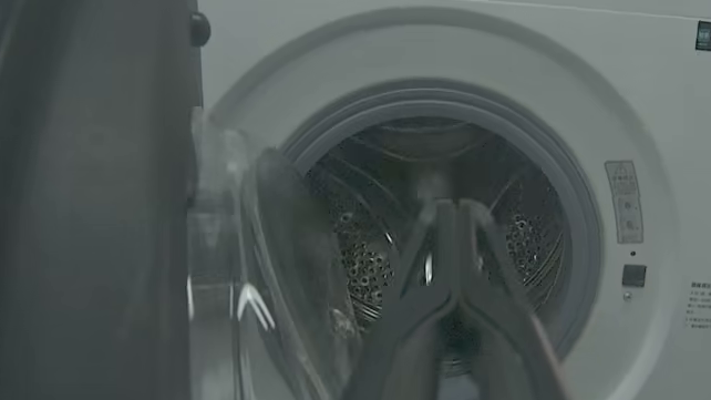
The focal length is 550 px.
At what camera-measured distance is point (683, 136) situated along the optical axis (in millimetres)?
448

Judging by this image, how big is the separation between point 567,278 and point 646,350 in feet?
0.354

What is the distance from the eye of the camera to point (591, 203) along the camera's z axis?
19.37 inches

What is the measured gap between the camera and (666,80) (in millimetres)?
439

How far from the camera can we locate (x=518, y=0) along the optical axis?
0.448 metres

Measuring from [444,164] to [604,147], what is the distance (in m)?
0.152

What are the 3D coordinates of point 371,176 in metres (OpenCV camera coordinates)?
(0.016, -0.023, 0.542)

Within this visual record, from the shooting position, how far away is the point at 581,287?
1.670 ft

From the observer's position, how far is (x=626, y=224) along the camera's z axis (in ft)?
1.610

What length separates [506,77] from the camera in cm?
47.5

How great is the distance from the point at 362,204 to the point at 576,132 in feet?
0.709

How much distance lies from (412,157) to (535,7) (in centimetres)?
18.0

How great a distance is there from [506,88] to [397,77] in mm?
100

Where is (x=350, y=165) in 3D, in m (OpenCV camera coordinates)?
(-0.004, -0.033, 0.539)

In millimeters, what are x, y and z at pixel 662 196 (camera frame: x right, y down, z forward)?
(283, -1, 470)

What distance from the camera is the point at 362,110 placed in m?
0.502

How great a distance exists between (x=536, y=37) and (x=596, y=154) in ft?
0.406

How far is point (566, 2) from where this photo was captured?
441 mm
